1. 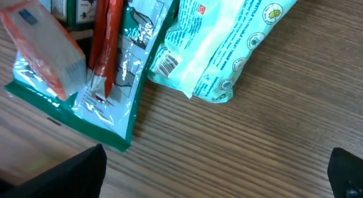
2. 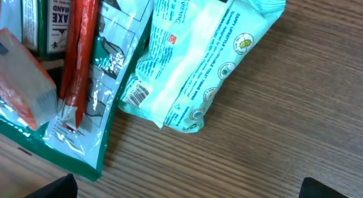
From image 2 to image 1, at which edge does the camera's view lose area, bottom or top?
top
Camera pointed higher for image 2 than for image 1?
yes
